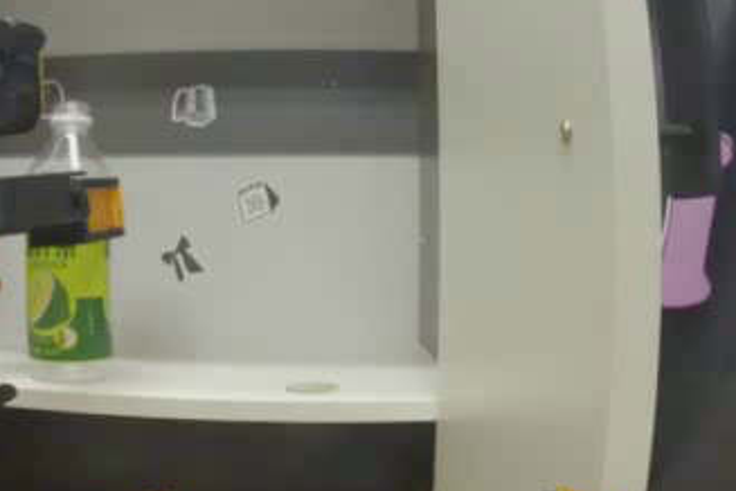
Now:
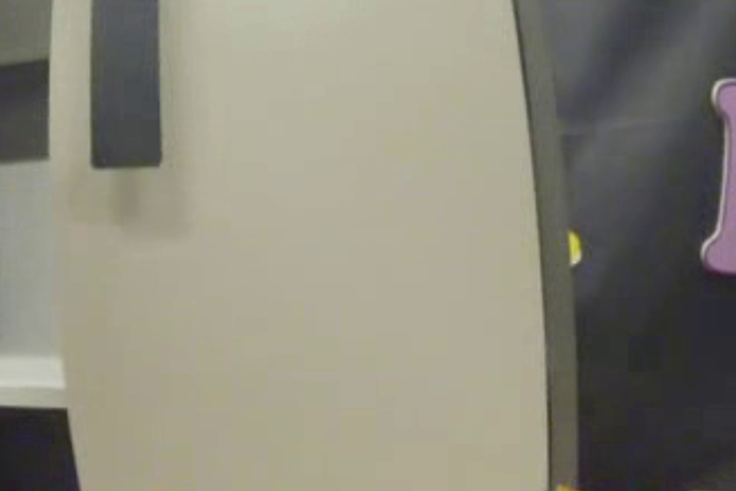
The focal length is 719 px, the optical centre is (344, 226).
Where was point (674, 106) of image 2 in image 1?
hidden
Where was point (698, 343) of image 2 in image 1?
hidden
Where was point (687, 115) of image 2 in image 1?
hidden
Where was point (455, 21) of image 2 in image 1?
moved
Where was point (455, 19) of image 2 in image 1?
moved
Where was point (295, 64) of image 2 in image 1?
moved
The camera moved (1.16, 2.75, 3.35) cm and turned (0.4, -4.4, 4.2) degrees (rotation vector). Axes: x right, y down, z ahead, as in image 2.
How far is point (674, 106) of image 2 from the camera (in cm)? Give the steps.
In image 1: hidden, so can't triangulate
Depth by eye ≈ 88.9 cm
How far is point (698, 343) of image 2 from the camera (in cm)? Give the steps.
In image 1: hidden, so can't triangulate
Depth by eye ≈ 87.8 cm
